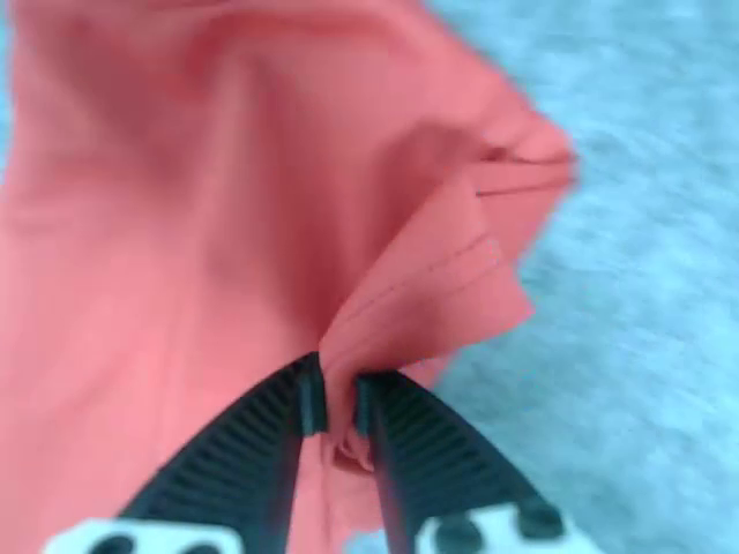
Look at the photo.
- Range to the red shirt @ 209,230?
- 14.3 centimetres
- If I'm looking through this camera, how far away is point 706,122?
- 13.7 centimetres
- Estimate, in the real 3D scene, the distance from point 725,132 to the red shirt @ 209,230.
- 14.0 centimetres
- Where along the depth axis is point 553,266, counting from the camera?
- 15.1 centimetres
